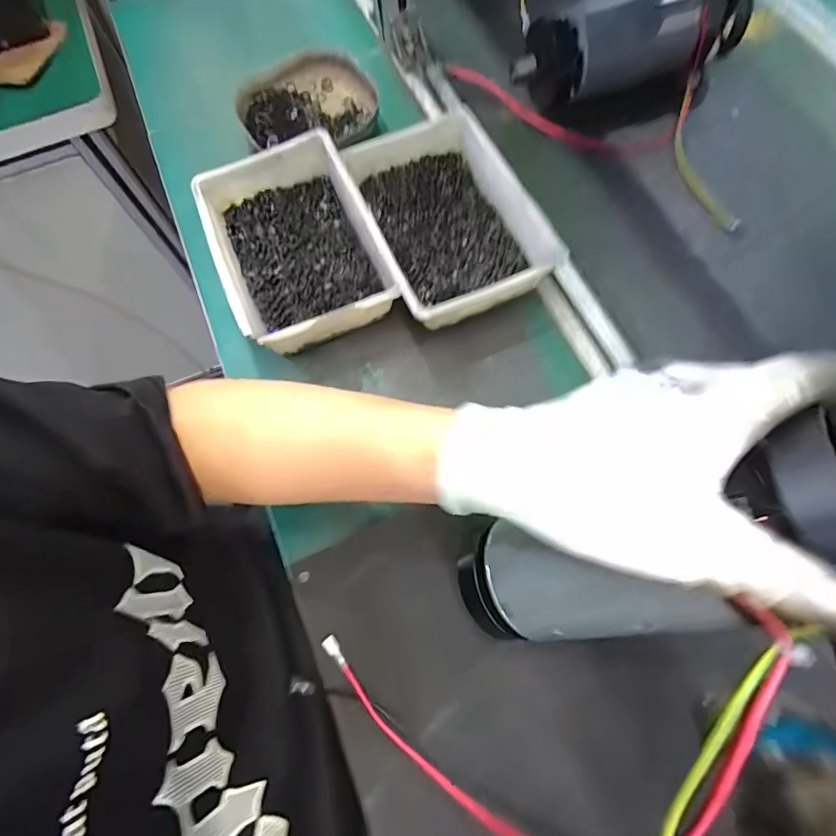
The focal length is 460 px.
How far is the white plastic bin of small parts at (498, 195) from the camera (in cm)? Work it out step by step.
Endpoints: (412, 125), (491, 309)
Real size ≈ 18.7 cm
Size in the image = √((491 - 412)² + (309 - 125)²) = 200 px
Distance = focal length × real size / size in the image = 460 × 18.7 / 200 = 43.0 cm
